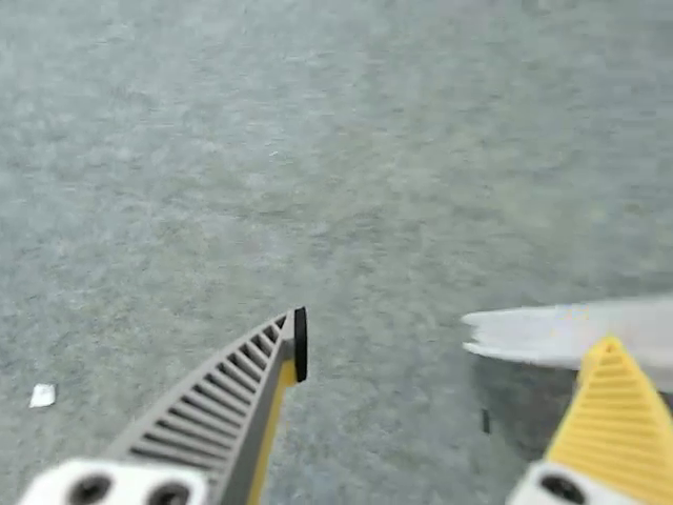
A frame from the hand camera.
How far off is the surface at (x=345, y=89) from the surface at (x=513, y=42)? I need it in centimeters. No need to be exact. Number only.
14
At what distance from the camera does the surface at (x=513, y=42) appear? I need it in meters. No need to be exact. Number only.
0.38
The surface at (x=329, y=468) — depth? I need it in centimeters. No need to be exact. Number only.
27
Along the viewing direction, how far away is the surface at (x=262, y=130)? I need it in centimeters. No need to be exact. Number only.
37
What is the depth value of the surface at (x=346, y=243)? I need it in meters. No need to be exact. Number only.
0.32
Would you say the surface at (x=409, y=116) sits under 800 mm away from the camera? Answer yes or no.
Yes.
